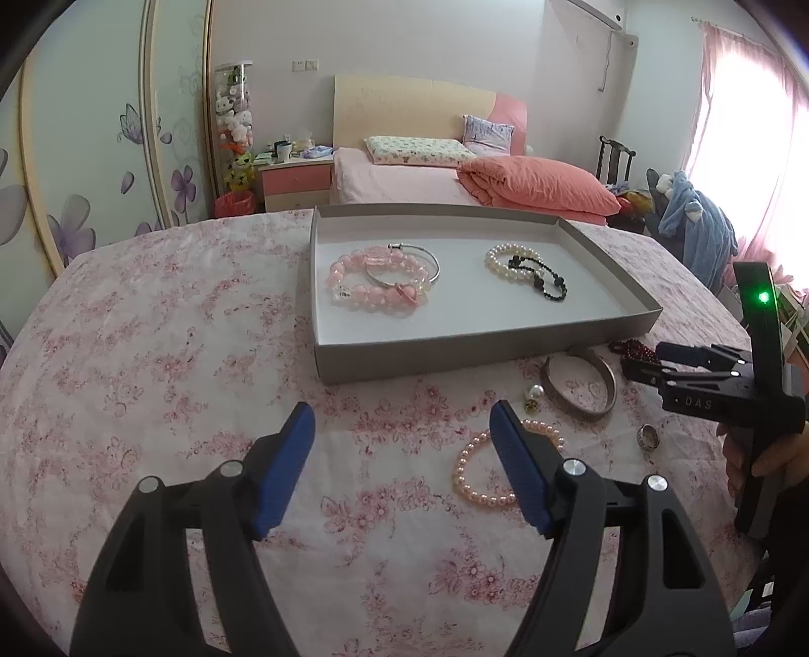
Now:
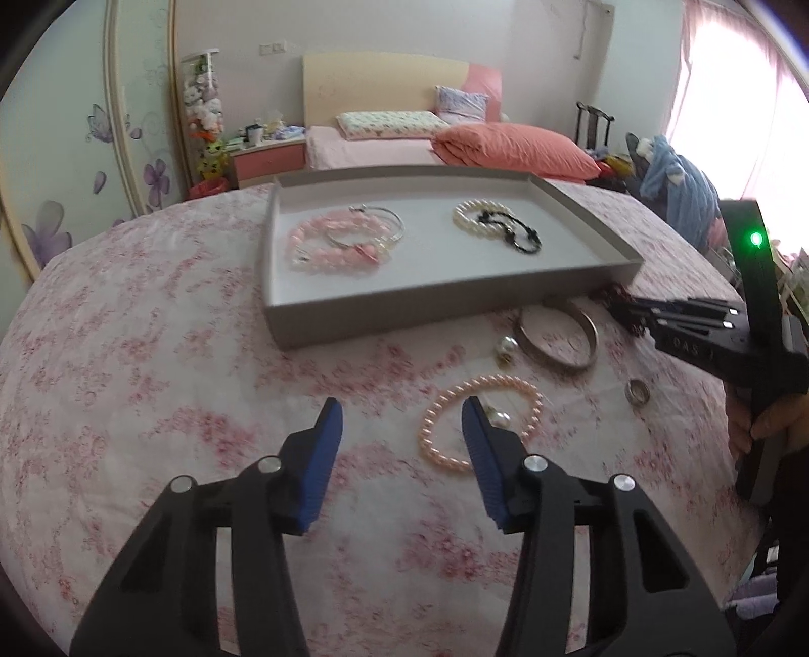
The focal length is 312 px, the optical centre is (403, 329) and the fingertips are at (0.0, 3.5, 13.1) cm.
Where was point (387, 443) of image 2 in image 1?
[424, 478]
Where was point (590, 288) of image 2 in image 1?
[611, 337]
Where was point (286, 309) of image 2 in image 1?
[333, 348]
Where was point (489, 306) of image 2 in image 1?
[519, 353]
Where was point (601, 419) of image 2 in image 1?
[614, 462]
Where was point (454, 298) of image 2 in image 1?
[490, 347]
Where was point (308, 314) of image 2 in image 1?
[356, 355]
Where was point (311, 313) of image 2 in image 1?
[360, 354]
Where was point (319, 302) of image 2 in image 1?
[364, 344]
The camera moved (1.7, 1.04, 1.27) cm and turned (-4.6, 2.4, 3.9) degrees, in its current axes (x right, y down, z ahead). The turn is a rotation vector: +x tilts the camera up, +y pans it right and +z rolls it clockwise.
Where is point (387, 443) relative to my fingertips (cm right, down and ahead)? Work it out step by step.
In image 1: (424, 478)
Lens distortion: too large to triangulate
Depth by eye ~ 14.3 cm
Right of the camera ~ -0.8 cm
Down from the camera ~ 5.5 cm
Offset = (right, down, depth) - fingertips = (-0.8, 5.5, 14.3) - (0.0, 3.5, 13.1) = (-0.8, 2.0, 1.2) cm
Is that point where the fingertips would close? no
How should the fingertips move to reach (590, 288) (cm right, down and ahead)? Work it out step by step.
In image 1: (611, 337)
Lens distortion: too large to triangulate
Depth by eye ~ 22.7 cm
Right of the camera ~ 15.8 cm
Down from the camera ~ -3.5 cm
Offset = (right, down, depth) - fingertips = (15.8, -3.5, 22.7) - (0.0, 3.5, 13.1) = (15.8, -7.0, 9.6) cm
Is that point where the fingertips would close? no
